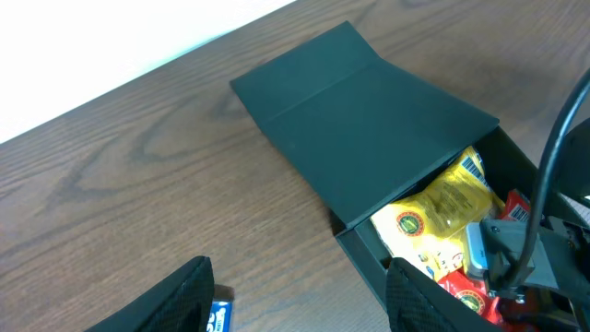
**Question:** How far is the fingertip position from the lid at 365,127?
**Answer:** about 27.1cm

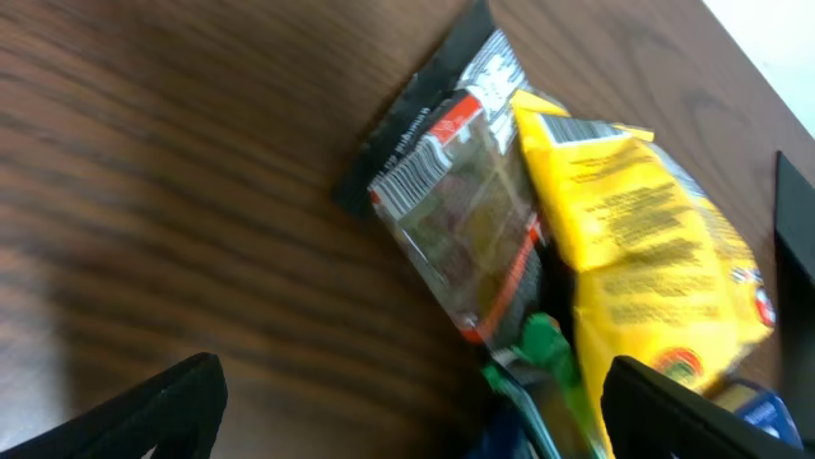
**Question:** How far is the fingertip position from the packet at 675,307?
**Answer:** about 10.8cm

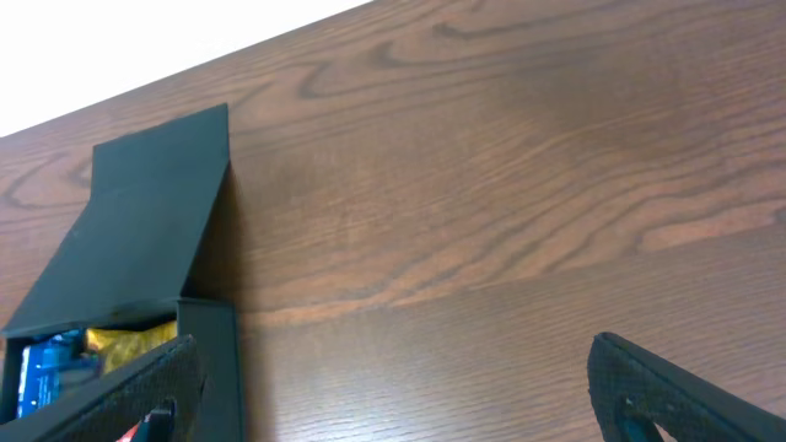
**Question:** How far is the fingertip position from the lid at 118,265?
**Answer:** about 39.6cm

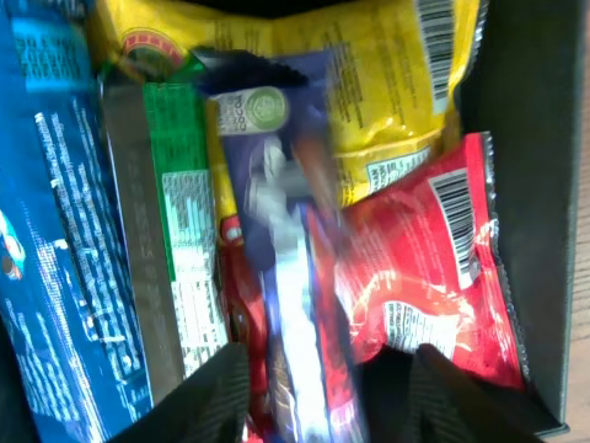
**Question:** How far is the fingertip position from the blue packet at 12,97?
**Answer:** about 10.4cm

